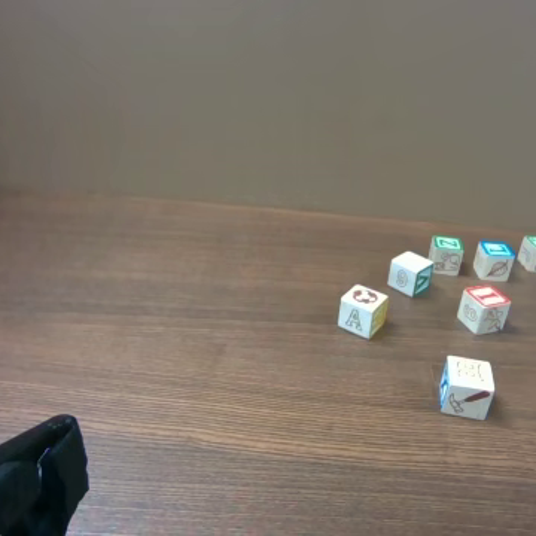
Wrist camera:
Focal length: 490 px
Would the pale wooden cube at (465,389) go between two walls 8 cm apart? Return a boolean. True
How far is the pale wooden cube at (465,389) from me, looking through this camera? 0.324 m.
